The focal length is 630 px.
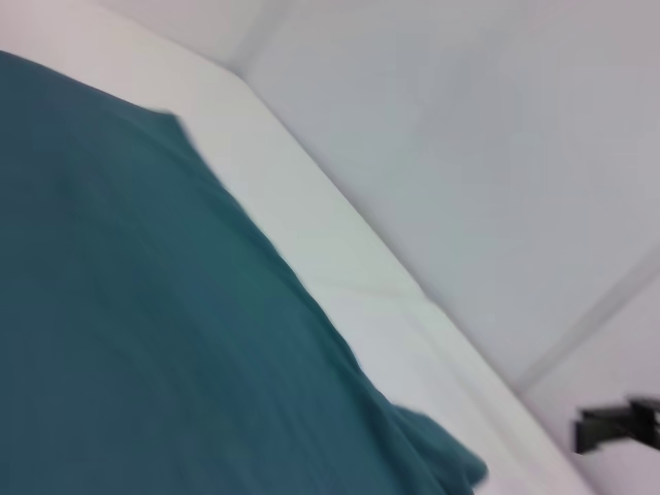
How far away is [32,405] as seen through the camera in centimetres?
32.4

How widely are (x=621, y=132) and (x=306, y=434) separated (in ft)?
2.08

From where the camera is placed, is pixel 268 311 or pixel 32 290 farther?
pixel 268 311

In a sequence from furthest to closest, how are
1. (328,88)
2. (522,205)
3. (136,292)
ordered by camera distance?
(328,88), (522,205), (136,292)

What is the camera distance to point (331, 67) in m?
1.12

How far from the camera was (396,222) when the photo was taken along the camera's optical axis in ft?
3.42

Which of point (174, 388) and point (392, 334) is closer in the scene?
point (174, 388)

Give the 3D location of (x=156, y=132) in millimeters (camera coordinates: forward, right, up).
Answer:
(709, -188, 134)

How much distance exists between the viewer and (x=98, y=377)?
0.37m

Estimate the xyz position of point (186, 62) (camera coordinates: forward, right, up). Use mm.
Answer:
(1034, -224, 310)

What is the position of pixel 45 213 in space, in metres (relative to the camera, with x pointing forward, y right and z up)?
(0.458, -0.200, 0.027)

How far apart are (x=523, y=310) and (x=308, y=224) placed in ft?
1.12

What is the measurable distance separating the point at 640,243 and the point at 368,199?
1.392 ft

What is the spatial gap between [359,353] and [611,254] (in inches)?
16.49

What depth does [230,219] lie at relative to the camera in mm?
666

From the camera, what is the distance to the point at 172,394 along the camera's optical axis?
0.40 meters

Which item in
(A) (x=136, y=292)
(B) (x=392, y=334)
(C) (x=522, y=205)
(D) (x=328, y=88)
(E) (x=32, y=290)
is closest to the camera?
(E) (x=32, y=290)

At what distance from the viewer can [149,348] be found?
422 millimetres

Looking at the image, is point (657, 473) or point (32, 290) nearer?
point (32, 290)

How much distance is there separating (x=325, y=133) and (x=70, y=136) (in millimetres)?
615

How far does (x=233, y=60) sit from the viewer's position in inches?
47.04

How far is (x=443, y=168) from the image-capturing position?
1.00 m

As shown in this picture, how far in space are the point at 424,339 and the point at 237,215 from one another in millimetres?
302
